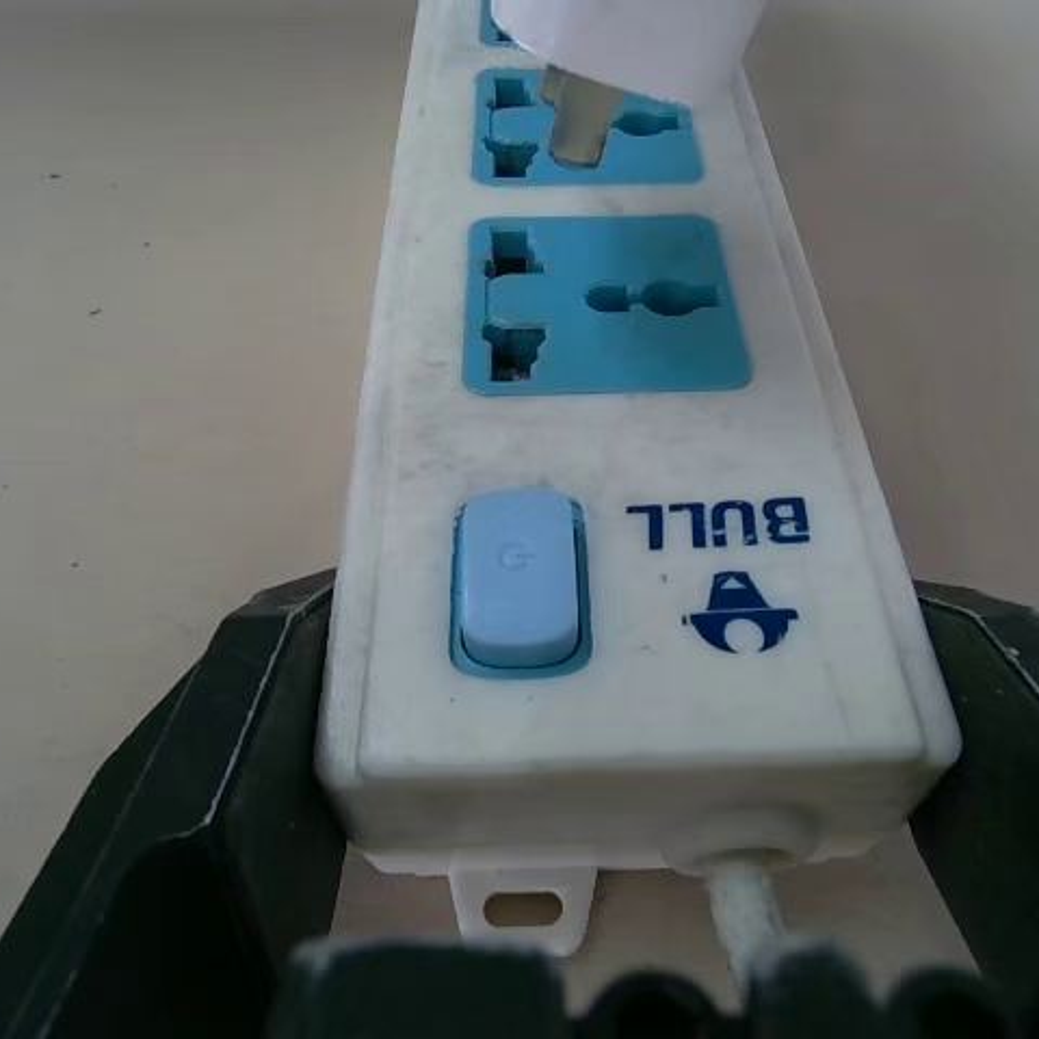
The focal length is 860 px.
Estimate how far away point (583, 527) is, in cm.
8.1
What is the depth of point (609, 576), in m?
0.08
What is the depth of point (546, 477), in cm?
8.4
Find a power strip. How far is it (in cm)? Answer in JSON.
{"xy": [628, 643], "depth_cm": 7.4}
